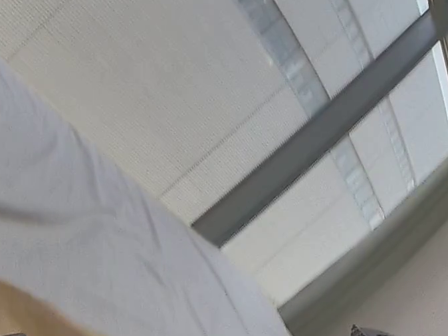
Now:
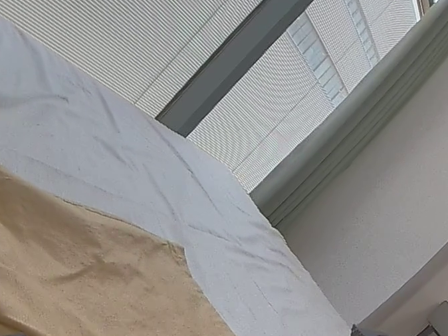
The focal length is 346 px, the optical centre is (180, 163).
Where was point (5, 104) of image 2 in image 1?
[57, 221]
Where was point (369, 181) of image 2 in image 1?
[400, 305]
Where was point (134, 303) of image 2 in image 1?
out of view
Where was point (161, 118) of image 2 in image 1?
[197, 227]
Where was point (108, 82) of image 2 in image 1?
[150, 186]
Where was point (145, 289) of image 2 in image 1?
out of view
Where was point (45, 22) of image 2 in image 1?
[98, 122]
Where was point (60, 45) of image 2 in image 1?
[109, 146]
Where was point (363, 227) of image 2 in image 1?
out of view
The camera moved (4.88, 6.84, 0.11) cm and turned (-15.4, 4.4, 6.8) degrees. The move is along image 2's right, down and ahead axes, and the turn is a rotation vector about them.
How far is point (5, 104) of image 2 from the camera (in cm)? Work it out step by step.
In image 1: (57, 221)
Lens distortion: too large to triangulate
Depth ~ 50.3 cm
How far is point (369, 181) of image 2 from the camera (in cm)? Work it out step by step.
In image 1: (400, 305)
Lens distortion: too large to triangulate
Depth ~ 201.8 cm
